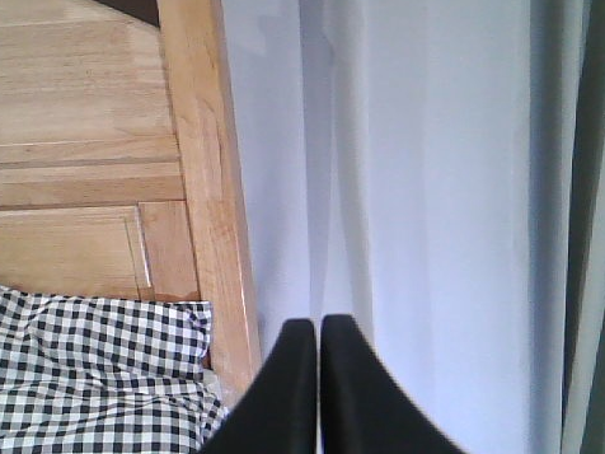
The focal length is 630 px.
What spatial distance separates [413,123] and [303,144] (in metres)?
0.161

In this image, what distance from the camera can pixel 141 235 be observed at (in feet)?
2.717

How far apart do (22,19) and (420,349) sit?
68.0 centimetres

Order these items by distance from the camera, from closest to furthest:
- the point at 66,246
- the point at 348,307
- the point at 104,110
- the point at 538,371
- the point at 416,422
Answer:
the point at 416,422
the point at 104,110
the point at 66,246
the point at 348,307
the point at 538,371

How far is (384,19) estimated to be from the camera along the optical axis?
782 millimetres

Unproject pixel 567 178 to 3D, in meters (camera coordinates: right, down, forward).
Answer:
(0.390, -0.071, 0.924)

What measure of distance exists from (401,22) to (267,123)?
0.229 meters

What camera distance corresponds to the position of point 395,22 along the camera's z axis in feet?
2.598

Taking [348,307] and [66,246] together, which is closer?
[66,246]

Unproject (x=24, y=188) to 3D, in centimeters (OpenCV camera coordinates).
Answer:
(-35.4, -4.9, 81.4)

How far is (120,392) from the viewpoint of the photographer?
768 mm

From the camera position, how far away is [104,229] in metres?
0.829

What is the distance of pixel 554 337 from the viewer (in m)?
1.032

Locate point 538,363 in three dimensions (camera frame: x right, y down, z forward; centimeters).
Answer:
(39.3, 22.6, 105.8)

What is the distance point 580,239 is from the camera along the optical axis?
0.988m

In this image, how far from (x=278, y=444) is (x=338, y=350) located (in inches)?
1.08

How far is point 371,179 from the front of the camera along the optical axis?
2.723 ft

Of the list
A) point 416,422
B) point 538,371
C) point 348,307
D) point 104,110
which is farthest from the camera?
point 538,371

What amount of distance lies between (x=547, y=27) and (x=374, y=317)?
471 mm

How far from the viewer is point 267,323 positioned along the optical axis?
3.134ft

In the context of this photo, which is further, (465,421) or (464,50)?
(465,421)

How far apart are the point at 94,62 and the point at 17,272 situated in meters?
0.311

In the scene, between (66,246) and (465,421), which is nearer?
(66,246)
